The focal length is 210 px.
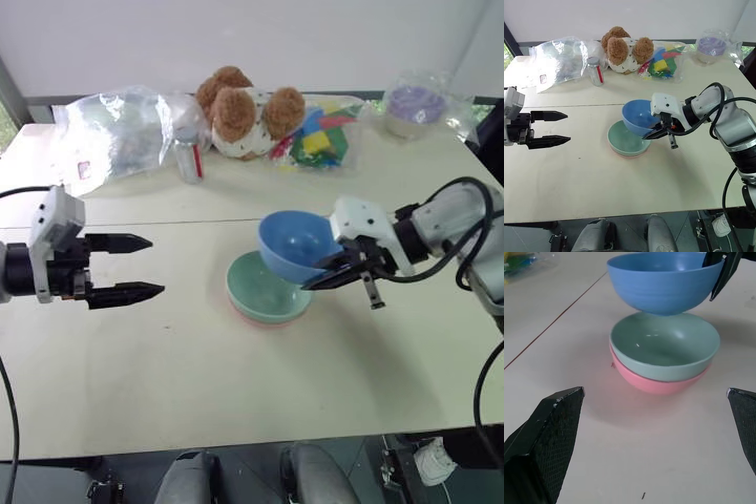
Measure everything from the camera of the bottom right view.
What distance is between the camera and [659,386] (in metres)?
0.210

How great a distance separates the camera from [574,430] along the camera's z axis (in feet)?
0.287

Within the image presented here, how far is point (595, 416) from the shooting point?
231 millimetres

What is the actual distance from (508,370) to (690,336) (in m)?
0.242

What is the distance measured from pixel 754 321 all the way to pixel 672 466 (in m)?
0.339

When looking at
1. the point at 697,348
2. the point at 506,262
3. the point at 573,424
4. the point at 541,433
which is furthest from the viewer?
the point at 506,262

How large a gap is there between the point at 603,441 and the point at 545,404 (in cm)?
14.9

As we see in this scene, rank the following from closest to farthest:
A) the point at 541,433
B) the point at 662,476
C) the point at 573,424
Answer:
the point at 541,433 < the point at 573,424 < the point at 662,476

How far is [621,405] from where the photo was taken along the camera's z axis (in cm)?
24.2

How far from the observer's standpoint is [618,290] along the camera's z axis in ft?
0.730

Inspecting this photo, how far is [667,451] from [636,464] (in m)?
0.035

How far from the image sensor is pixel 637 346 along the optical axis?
28.7 centimetres

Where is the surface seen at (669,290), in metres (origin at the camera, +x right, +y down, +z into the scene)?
(0.038, -0.084, 0.196)

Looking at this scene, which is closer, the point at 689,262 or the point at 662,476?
the point at 662,476

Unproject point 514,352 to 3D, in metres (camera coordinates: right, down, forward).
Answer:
(-0.162, -0.036, 0.292)

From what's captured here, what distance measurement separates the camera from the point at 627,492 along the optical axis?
0.181 meters

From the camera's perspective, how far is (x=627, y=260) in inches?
10.79

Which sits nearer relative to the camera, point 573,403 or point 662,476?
point 573,403

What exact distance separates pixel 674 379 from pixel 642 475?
0.096 metres

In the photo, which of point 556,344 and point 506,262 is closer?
point 556,344

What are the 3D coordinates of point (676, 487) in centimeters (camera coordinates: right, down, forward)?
(4.2, 10.0, 18.6)

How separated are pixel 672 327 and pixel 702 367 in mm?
101

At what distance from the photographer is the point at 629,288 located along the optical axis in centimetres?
20.5
